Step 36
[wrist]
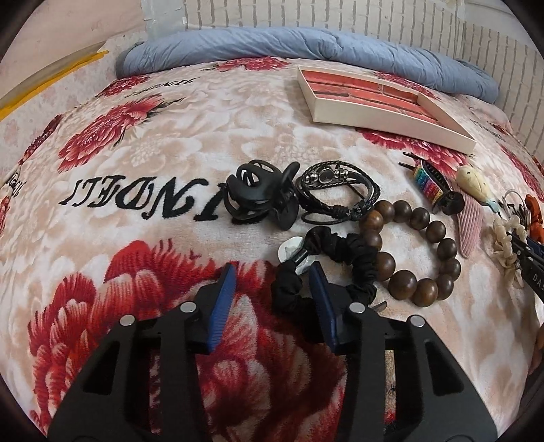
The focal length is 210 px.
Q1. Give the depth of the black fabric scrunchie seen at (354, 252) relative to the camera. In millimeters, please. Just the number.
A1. 115

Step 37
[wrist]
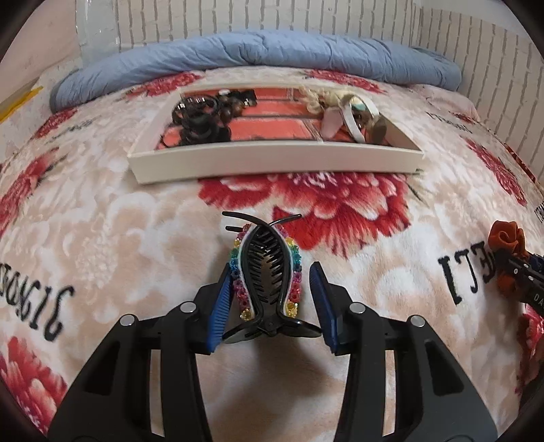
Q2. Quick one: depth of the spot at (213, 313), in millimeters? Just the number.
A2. 75

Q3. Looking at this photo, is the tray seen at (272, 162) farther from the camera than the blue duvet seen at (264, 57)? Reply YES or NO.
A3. NO

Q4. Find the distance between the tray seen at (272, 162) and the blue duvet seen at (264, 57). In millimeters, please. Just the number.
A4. 639

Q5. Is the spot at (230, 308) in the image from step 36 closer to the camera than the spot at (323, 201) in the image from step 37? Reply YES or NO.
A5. YES

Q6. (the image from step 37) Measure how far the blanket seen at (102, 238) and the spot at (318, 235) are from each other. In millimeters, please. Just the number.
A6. 184

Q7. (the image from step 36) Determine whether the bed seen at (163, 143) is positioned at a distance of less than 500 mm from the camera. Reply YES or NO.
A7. YES

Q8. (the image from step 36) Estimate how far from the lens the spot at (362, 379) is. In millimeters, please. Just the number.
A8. 42

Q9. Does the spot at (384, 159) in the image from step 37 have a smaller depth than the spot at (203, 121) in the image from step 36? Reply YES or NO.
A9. YES

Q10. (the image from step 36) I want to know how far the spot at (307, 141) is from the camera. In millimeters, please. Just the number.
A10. 224

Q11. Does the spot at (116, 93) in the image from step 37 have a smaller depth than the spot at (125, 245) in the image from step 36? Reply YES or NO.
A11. NO

